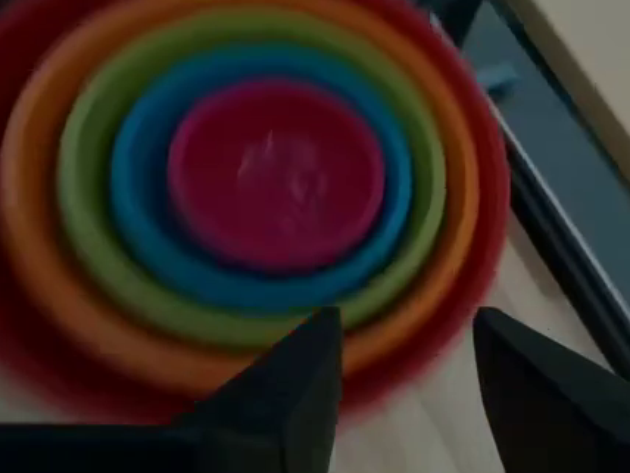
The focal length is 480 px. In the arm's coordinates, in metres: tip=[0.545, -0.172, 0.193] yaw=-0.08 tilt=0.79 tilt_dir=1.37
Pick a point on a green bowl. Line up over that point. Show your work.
Green bowl: at (83, 168)
Going straight down, the gripper lands at: (356, 384)
Offset right in the image ≈ -0.130 m
Offset up in the image ≈ 0.096 m
Image right, in the arm's axes = (cos(yaw), sin(yaw)) = (cos(-0.08), sin(-0.08)) = (0.997, -0.080)
Image up, in the arm's axes = (-sin(yaw), cos(yaw)) = (0.080, 0.997)
Move = offset right · image right + offset up · image up = -0.130 · (0.997, -0.080) + 0.096 · (0.080, 0.997) = (-0.122, 0.106) m
Goal = tip + move = (0.545, -0.172) + (-0.122, 0.106) = (0.423, -0.066) m
Distance to move = √((-0.122)² + 0.106²) = 0.162 m
Already lined up (within 0.02 m)? 0.162 ≥ 0.02, so no
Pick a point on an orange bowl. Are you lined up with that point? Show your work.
Orange bowl: at (28, 183)
Going straight down, the gripper lands at: (356, 384)
Offset right in the image ≈ -0.147 m
Offset up in the image ≈ 0.082 m
Image right, in the arm's axes = (cos(yaw), sin(yaw)) = (cos(-0.08), sin(-0.08)) = (0.997, -0.080)
Image up, in the arm's axes = (-sin(yaw), cos(yaw)) = (0.080, 0.997)
Move = offset right · image right + offset up · image up = -0.147 · (0.997, -0.080) + 0.082 · (0.080, 0.997) = (-0.140, 0.094) m
Goal = tip + move = (0.545, -0.172) + (-0.140, 0.094) = (0.405, -0.078) m
Distance to move = √((-0.140)² + 0.094²) = 0.169 m
Lined up (within 0.02 m)? 0.169 ≥ 0.02, so no
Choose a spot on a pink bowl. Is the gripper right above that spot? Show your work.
Pink bowl: at (274, 176)
Going straight down, the gripper lands at: (356, 384)
Offset right in the image ≈ -0.043 m
Offset up in the image ≈ 0.115 m
Image right, in the arm's axes = (cos(yaw), sin(yaw)) = (cos(-0.08), sin(-0.08)) = (0.997, -0.080)
Image up, in the arm's axes = (-sin(yaw), cos(yaw)) = (0.080, 0.997)
Move = offset right · image right + offset up · image up = -0.043 · (0.997, -0.080) + 0.115 · (0.080, 0.997) = (-0.034, 0.118) m
Goal = tip + move = (0.545, -0.172) + (-0.034, 0.118) = (0.511, -0.054) m
Distance to move = √((-0.034)² + 0.118²) = 0.123 m
Lined up (within 0.02 m)? 0.123 ≥ 0.02, so no
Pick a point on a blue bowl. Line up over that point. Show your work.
Blue bowl: at (140, 168)
Going straight down, the gripper lands at: (356, 384)
Offset right in the image ≈ -0.109 m
Offset up in the image ≈ 0.105 m
Image right, in the arm's axes = (cos(yaw), sin(yaw)) = (cos(-0.08), sin(-0.08)) = (0.997, -0.080)
Image up, in the arm's axes = (-sin(yaw), cos(yaw)) = (0.080, 0.997)
Move = offset right · image right + offset up · image up = -0.109 · (0.997, -0.080) + 0.105 · (0.080, 0.997) = (-0.100, 0.113) m
Goal = tip + move = (0.545, -0.172) + (-0.100, 0.113) = (0.445, -0.059) m
Distance to move = √((-0.100)² + 0.113²) = 0.151 m
Already lined up (within 0.02 m)? 0.151 ≥ 0.02, so no
